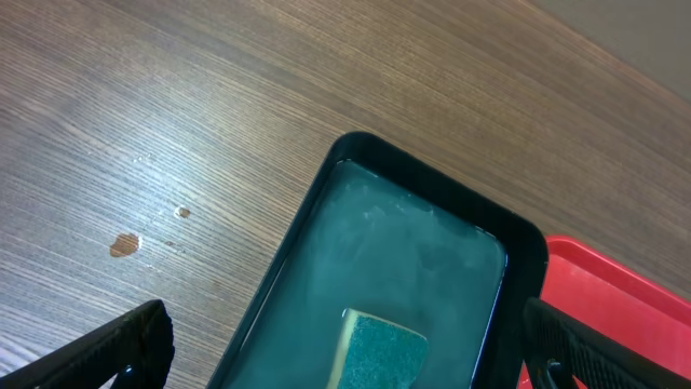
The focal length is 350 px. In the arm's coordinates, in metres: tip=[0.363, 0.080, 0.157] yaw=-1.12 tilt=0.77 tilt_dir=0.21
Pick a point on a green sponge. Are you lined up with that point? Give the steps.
Green sponge: pixel (382, 349)
Spot straight below the gripper: (293, 305)
Error right in the image ≈ 0.058 m
Error up in the image ≈ -0.027 m
Image right, in the arm's axes = (cos(yaw), sin(yaw)) = (cos(-1.12), sin(-1.12)) = (0.436, -0.900)
Image up, in the arm's axes = (-sin(yaw), cos(yaw)) = (0.900, 0.436)
Move = error right × image right + error up × image up = 0.058 × (0.436, -0.900) + (-0.027) × (0.900, 0.436) = (0.001, -0.064) m
Target = tip + move = (0.363, 0.080) + (0.001, -0.064) = (0.364, 0.016) m
Length of the move = √(0.001² + (-0.064)²) = 0.064 m
Lined up (within 0.02 m)? 0.064 ≥ 0.02, so no
